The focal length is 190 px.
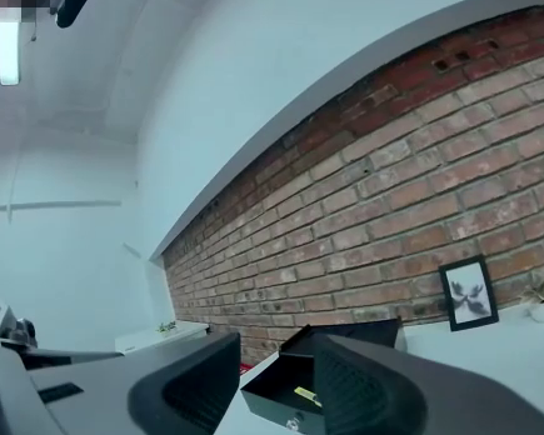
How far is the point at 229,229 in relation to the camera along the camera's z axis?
933mm

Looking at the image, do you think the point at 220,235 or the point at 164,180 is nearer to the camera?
the point at 220,235

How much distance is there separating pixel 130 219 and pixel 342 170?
218.8 centimetres

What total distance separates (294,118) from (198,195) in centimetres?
55.8

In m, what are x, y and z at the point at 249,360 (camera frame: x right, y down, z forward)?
(-0.125, 0.748, 0.815)

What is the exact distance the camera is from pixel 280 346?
1.153 feet

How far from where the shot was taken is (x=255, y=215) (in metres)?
0.798

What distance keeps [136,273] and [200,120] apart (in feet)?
5.348

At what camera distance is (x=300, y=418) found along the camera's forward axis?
0.168m

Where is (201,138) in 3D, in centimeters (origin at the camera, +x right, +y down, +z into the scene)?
(-33.3, -38.6, 86.1)

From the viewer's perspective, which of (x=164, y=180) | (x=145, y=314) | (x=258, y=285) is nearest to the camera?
(x=258, y=285)

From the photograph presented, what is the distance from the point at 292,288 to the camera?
0.652m

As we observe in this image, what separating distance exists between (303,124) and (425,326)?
0.721 m

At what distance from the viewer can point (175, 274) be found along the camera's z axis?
1527 millimetres

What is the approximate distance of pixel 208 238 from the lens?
108.6 centimetres

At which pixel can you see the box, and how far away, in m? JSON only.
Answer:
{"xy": [273, 410], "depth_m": 0.200}

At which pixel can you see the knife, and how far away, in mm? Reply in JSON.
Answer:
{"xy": [308, 396], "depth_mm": 240}

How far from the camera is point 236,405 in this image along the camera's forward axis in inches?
10.43

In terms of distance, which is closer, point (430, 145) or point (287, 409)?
point (287, 409)
